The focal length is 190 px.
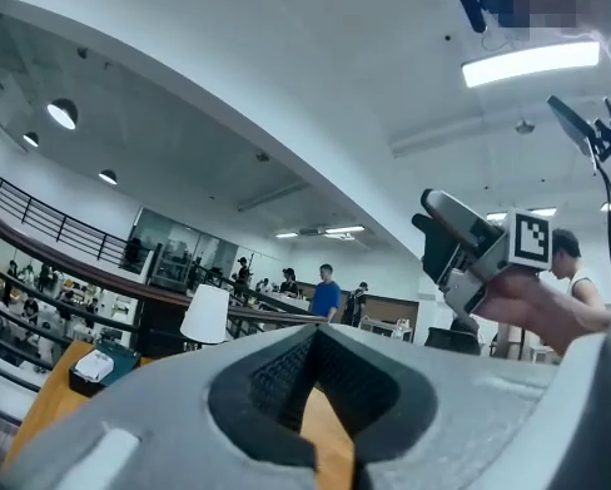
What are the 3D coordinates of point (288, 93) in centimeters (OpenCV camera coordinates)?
(-16.3, -127.4, 132.7)

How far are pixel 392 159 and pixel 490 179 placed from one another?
6.234ft

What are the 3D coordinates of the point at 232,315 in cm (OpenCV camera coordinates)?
(-44.5, 42.6, 109.1)

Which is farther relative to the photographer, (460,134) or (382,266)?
(382,266)

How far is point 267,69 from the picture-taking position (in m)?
1.19

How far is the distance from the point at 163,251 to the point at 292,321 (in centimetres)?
587.1

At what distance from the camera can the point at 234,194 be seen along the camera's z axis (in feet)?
18.04

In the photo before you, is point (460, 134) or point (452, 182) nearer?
point (460, 134)

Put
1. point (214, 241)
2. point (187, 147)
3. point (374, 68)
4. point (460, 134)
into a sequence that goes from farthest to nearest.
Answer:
point (214, 241)
point (187, 147)
point (460, 134)
point (374, 68)

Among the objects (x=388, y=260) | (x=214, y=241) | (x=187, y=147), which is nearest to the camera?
(x=187, y=147)

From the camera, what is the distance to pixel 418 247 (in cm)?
310.8

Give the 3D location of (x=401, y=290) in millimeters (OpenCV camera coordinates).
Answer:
(2427, 1182, 4440)

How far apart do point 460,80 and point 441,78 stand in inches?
9.19

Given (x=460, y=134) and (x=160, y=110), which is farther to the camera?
(x=160, y=110)

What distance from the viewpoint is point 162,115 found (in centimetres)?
277.8

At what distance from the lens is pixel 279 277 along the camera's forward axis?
5898 mm

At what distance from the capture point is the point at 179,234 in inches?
218.97

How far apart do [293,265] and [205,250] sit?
291.6 centimetres

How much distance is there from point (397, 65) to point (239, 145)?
3025mm

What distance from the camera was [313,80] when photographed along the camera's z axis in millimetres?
1523

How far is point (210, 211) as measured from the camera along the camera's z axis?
5763mm

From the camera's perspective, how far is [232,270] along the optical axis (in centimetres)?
616.0

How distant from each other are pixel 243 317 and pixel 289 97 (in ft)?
5.67
